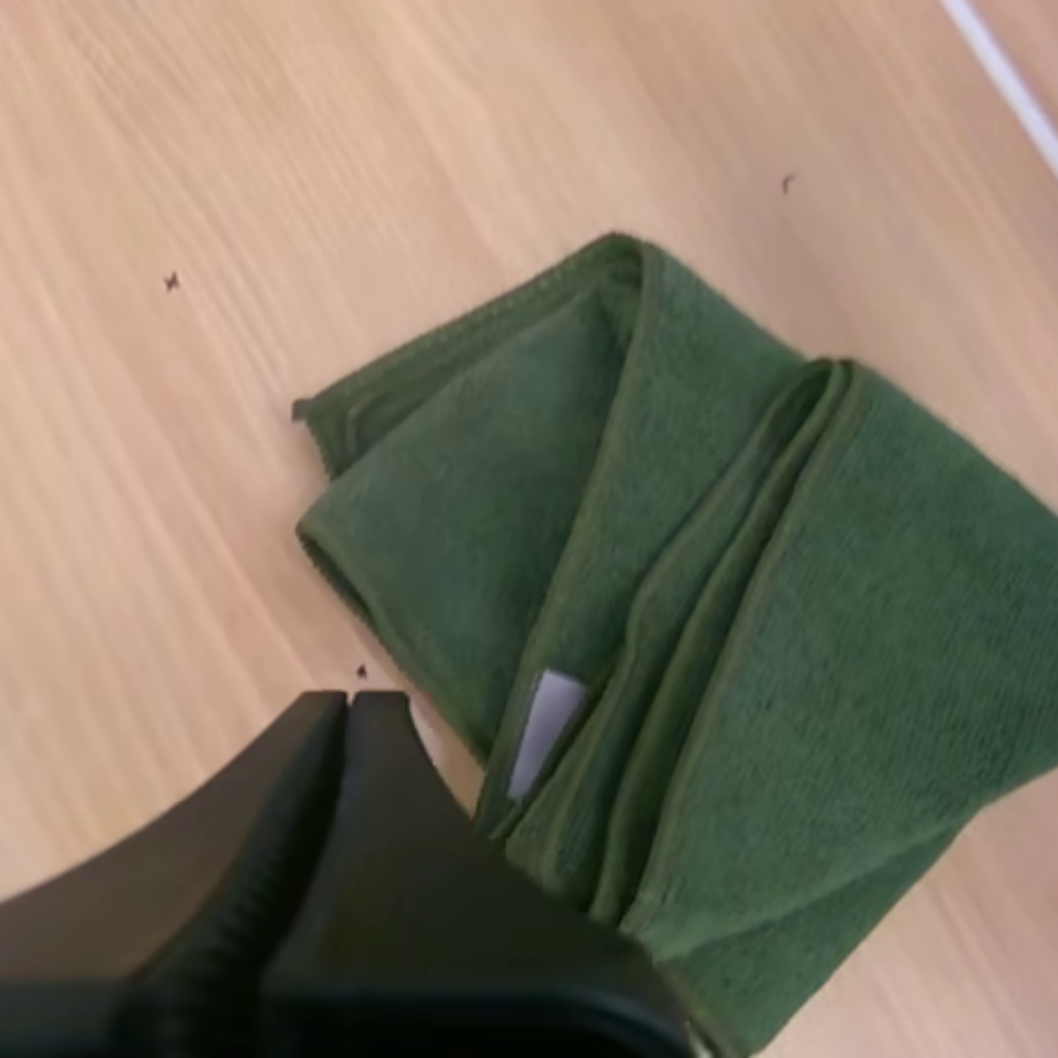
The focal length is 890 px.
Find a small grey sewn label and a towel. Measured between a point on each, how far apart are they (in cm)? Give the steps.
Small grey sewn label: pixel (562, 692), depth: about 22.8 cm
Towel: pixel (827, 633), depth: about 23.2 cm
Difference in the image plane: about 7.2 cm
Depth difference = 23.2 - 22.8 = 0.4 cm
Straight-line distance = sqrt(difference in the image plane^2 + depth difference^2) = sqrt(7.2^2 + 0.4^2) = 7.2 cm
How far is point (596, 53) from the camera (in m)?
0.31
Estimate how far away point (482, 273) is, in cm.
27.6
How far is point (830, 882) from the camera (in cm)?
21.9
